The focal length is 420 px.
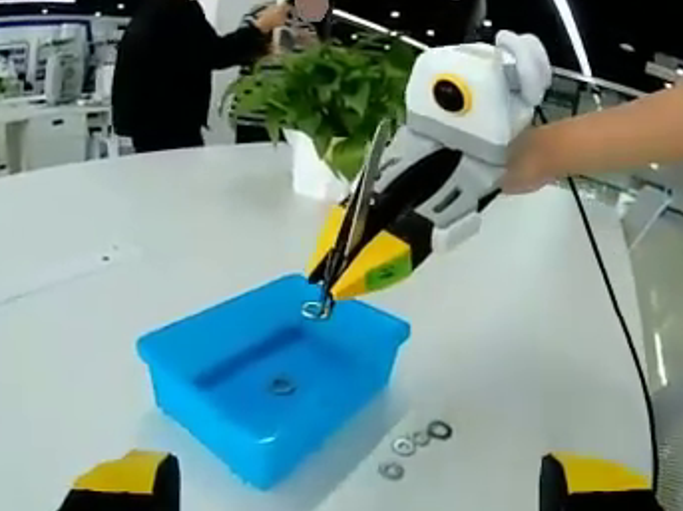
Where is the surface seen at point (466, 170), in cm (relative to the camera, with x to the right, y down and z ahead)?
(8.0, -5.5, 25.6)

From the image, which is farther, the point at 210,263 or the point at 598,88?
the point at 598,88

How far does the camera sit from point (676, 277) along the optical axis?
125.30 inches

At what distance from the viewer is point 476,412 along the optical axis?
1.001 feet

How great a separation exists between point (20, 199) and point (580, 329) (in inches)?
36.37

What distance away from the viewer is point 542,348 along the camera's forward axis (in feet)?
1.333

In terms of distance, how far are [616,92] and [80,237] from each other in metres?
5.778

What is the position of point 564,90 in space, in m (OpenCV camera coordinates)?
(2.877, -2.185, 4.624)

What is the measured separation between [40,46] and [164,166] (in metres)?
5.374

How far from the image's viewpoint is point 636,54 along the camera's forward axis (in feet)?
12.738

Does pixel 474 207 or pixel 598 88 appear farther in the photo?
pixel 598 88

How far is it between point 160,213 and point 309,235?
0.243 metres

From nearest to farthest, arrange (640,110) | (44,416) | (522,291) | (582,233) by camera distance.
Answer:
1. (44,416)
2. (640,110)
3. (522,291)
4. (582,233)

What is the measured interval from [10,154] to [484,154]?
312.4 centimetres

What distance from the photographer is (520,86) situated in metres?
0.226

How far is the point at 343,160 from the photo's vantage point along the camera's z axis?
704 millimetres

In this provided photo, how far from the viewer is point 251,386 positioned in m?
0.299

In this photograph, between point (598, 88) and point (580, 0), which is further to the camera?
point (598, 88)

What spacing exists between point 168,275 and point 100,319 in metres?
0.109

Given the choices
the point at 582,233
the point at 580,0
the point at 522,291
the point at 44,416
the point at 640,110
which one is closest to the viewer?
the point at 44,416

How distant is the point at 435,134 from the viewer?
0.875 ft

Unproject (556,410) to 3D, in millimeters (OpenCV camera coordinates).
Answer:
(185, 133, 311)

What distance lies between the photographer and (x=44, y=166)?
6.784 ft
